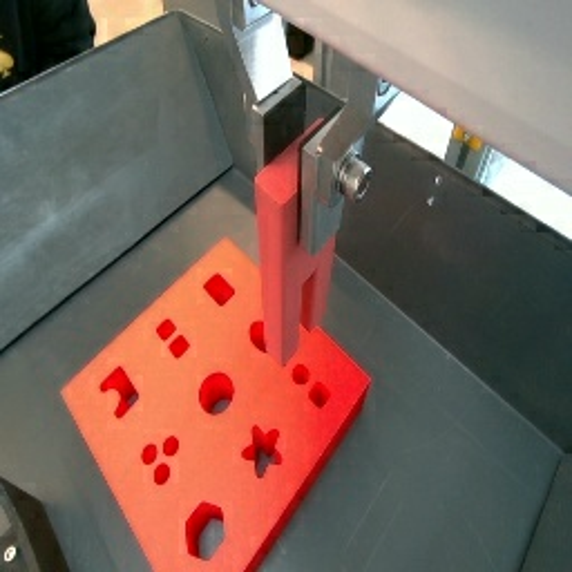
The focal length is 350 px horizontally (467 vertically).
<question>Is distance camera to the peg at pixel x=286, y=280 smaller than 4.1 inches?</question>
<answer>Nope</answer>
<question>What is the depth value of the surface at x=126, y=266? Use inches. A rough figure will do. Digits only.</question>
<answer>20</answer>
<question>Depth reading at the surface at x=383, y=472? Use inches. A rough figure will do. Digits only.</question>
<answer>14</answer>
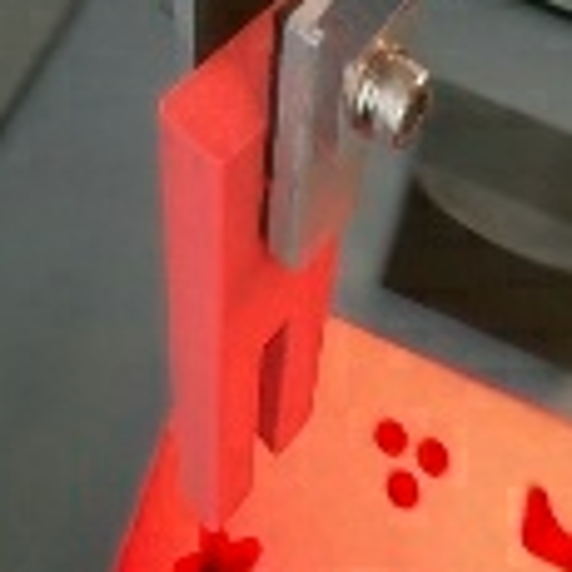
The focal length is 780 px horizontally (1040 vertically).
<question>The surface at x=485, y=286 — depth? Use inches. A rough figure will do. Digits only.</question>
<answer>17</answer>
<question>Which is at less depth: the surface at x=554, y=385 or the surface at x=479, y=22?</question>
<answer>surface at x=554, y=385</answer>
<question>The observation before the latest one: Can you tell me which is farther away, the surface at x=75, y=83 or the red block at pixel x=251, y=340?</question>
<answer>surface at x=75, y=83</answer>
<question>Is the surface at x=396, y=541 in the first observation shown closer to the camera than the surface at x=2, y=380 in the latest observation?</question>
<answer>Yep</answer>
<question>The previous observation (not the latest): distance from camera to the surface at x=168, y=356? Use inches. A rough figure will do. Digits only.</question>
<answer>15</answer>
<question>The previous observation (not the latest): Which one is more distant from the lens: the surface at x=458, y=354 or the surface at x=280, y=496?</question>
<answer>surface at x=458, y=354</answer>
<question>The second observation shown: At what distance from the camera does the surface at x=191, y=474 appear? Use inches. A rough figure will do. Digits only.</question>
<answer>7</answer>
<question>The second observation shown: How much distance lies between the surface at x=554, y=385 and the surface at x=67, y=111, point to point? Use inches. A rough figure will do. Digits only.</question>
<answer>13</answer>
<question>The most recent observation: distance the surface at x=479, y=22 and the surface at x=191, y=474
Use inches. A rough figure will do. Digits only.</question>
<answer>18</answer>
